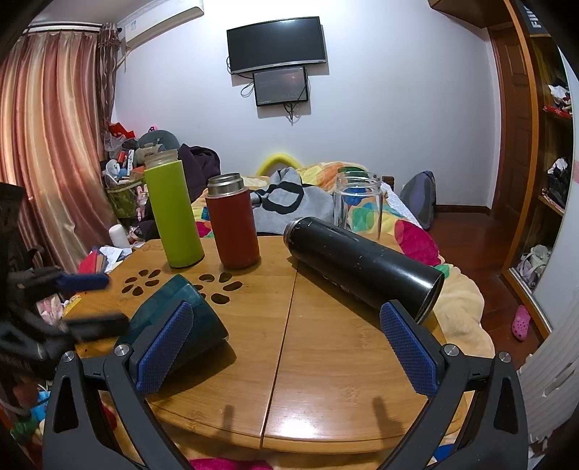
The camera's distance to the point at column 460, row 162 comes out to 149 centimeters.
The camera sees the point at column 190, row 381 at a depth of 15 centimeters.
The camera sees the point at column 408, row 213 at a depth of 83 centimeters.
